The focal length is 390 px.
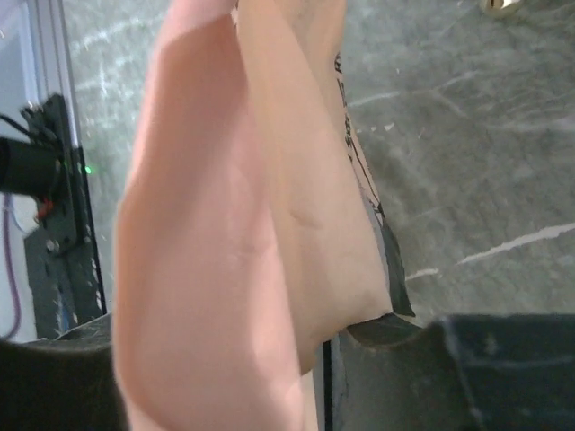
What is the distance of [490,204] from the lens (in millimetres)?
236

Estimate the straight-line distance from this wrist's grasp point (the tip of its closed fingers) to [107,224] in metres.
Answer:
0.318

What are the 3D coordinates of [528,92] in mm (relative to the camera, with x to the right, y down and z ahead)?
(143, -73, 233)

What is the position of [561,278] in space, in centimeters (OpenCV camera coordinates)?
(15.0, 3.5, 21.6)

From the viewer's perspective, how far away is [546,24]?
0.231 metres

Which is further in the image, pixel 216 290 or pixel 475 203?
pixel 475 203

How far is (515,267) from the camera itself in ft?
0.745

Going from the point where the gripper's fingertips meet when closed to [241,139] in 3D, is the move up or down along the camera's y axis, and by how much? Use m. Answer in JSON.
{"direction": "up", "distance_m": 0.037}

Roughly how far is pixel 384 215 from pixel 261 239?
183mm

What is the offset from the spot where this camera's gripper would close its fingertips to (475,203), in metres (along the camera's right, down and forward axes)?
(0.125, -0.025, 0.092)

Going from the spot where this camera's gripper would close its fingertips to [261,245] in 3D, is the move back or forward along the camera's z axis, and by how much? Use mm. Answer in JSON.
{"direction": "back", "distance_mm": 50}

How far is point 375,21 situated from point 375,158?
102 mm

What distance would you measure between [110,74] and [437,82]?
357 mm

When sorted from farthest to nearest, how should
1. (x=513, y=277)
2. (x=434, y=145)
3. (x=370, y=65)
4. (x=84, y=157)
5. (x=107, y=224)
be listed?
(x=84, y=157), (x=107, y=224), (x=370, y=65), (x=434, y=145), (x=513, y=277)

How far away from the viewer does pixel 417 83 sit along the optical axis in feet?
0.870

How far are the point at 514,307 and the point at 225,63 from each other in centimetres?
21.4

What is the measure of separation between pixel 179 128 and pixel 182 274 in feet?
0.119

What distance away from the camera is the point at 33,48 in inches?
20.49

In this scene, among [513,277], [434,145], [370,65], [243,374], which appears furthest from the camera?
[370,65]

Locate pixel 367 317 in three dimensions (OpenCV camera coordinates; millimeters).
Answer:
(18, 23, 88)

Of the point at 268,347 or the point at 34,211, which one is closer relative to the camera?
the point at 268,347

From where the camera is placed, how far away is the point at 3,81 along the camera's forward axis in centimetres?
55.9

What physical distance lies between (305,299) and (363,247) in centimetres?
2.6

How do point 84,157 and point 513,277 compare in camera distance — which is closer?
point 513,277

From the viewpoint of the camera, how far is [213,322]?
0.097 m

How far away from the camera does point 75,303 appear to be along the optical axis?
0.419 metres

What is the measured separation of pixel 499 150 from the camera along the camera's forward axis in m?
0.237
